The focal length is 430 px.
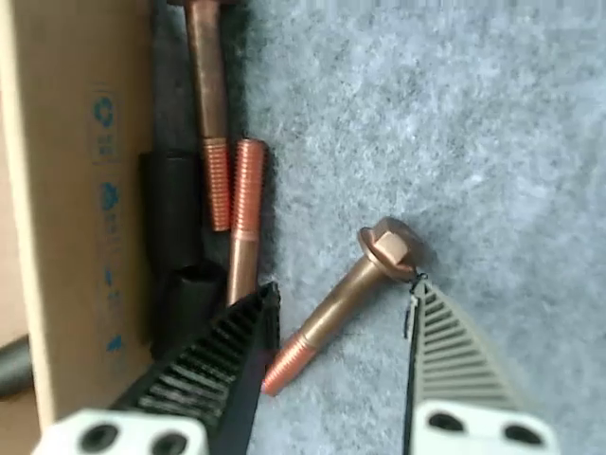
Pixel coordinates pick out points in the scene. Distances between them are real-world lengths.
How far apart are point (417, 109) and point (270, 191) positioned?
0.162 feet

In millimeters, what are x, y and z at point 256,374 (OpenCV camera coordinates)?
(-12, 37, 108)

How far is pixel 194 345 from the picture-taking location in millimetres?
99

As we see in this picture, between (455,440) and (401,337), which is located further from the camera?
(401,337)

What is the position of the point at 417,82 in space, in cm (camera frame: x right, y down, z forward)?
(3.1, -3.9, 11.7)

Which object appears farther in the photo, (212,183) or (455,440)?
(212,183)

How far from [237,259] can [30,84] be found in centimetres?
6.9

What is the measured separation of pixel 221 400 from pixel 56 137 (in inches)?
2.79

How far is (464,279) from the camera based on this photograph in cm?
12.6

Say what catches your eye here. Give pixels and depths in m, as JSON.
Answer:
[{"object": "cardboard box wall", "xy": [77, 191], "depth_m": 0.109}, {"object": "copper bolt", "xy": [342, 300], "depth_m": 0.129}]

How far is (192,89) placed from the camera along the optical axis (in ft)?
0.436

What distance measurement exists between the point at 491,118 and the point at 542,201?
26 mm

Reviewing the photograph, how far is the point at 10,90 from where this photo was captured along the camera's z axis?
9.0cm

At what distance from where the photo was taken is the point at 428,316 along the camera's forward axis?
0.354ft

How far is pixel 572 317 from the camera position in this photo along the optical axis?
0.398 feet

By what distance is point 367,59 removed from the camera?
118 mm

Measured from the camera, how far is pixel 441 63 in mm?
114
